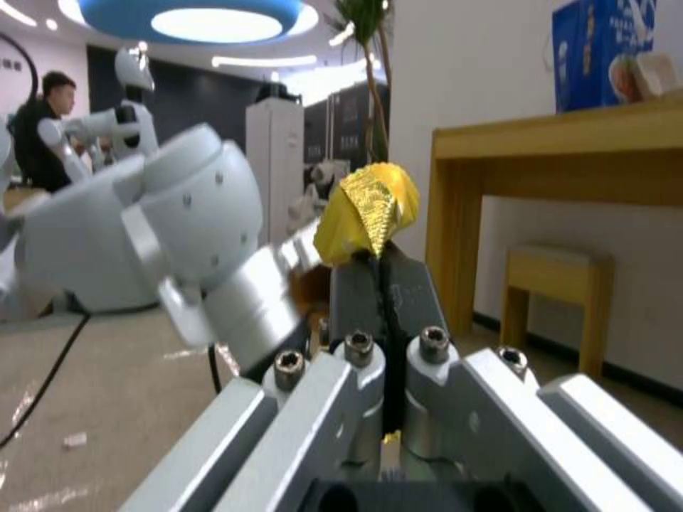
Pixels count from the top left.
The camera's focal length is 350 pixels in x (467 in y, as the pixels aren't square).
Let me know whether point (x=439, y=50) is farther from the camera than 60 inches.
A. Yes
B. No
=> A
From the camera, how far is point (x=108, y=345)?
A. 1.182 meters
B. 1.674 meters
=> B
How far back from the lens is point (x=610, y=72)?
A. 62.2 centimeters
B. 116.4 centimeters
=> B
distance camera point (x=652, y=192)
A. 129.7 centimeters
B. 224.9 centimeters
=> A
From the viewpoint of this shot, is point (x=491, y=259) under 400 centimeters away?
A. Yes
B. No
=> A
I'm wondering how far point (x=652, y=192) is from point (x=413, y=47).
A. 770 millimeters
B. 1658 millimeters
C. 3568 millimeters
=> B
